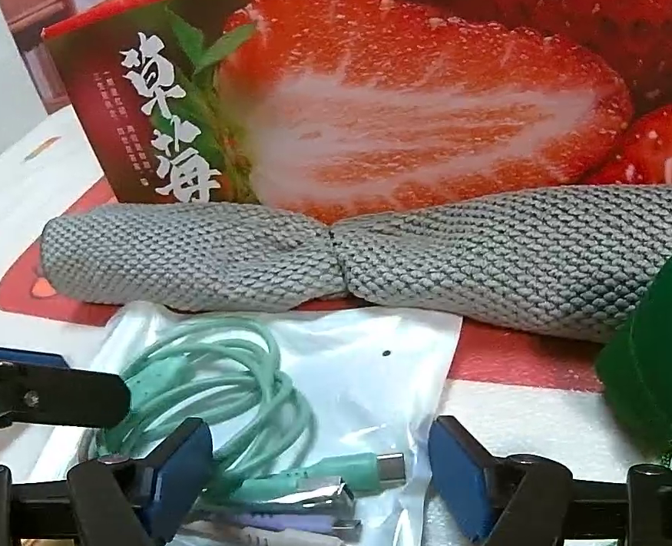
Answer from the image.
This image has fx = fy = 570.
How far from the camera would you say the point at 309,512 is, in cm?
Approximately 13.2 centimetres
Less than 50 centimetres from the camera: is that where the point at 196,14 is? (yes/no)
Yes
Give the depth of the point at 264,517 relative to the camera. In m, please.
Approximately 0.133 metres
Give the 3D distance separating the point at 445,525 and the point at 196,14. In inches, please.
Approximately 7.5 inches
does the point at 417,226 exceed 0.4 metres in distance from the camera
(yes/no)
No
